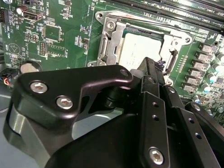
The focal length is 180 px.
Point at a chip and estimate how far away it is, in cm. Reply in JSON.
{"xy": [137, 46], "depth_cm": 18.6}
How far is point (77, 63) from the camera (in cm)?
20.3
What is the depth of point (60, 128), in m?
0.069
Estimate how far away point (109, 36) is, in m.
0.186
